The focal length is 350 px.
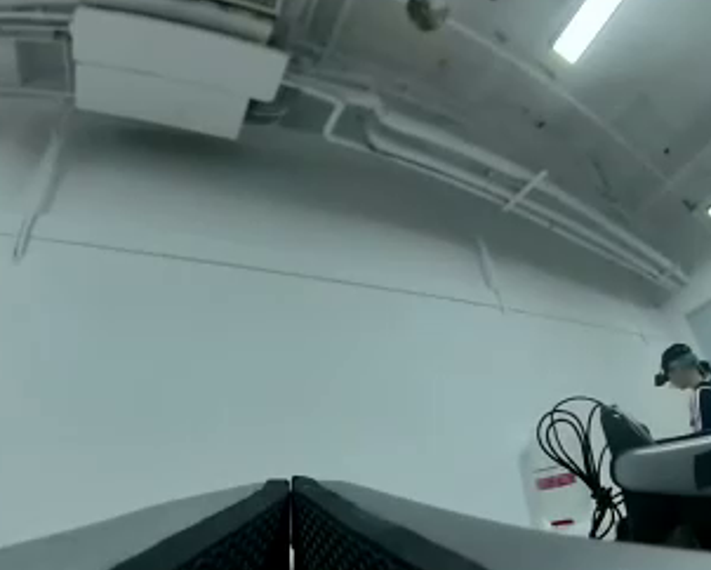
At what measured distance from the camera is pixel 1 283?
921 mm

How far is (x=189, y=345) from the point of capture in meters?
1.200

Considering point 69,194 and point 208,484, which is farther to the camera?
point 69,194

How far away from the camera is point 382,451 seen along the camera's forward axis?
4.435 feet

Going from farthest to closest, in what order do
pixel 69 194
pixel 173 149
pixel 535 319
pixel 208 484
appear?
pixel 535 319 > pixel 173 149 > pixel 69 194 > pixel 208 484

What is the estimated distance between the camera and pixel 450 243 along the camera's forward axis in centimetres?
244.1

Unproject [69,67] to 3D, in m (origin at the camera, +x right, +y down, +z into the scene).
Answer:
(-1.476, -1.235, 1.369)

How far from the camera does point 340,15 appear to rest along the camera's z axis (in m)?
1.779

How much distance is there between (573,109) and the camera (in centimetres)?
297.5

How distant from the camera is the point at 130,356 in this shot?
1.063 metres

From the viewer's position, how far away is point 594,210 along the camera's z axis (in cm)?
259.2

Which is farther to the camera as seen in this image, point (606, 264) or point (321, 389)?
point (606, 264)

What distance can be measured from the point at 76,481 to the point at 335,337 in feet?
3.708

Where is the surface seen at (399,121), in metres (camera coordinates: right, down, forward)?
(0.240, -0.831, 1.764)

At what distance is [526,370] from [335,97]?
6.092 ft

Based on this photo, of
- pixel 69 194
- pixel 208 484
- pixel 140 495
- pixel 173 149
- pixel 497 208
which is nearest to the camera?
pixel 140 495

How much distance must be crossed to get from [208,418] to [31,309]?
2.542 feet

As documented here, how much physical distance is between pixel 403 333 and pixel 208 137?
5.243 feet

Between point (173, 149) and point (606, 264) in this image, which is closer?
point (173, 149)

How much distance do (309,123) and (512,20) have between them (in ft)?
5.317

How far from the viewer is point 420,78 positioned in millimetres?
2443

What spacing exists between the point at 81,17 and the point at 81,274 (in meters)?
1.131

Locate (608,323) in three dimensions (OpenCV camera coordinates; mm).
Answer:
(2404, 336, 3141)
